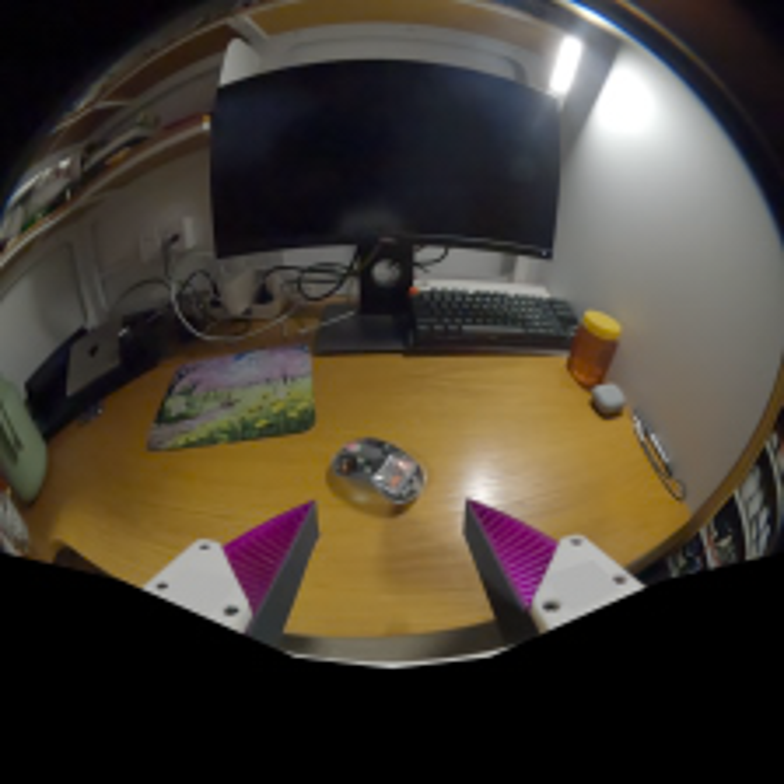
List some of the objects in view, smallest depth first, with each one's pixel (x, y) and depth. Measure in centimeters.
1. transparent computer mouse: [365, 470]; 30.1 cm
2. orange pill bottle: [596, 341]; 41.7 cm
3. floral mouse pad: [253, 393]; 42.5 cm
4. black keyboard: [442, 320]; 50.0 cm

